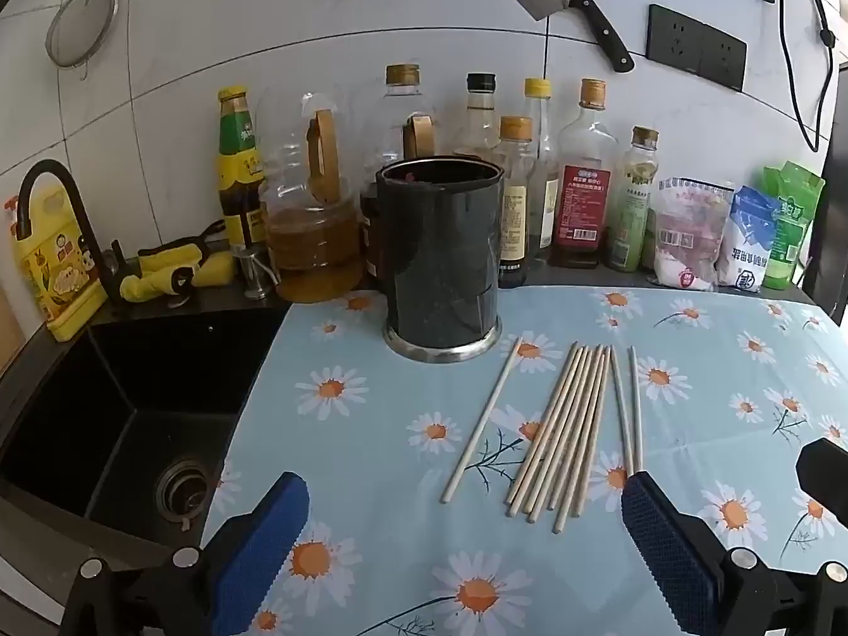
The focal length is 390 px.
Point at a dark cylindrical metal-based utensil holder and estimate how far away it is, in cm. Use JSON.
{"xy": [441, 207], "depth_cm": 26.5}
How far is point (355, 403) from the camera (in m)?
0.316
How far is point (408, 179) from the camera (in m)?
0.332
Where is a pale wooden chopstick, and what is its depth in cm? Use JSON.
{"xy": [465, 456], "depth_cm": 27.6}
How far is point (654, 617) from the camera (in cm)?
18.2
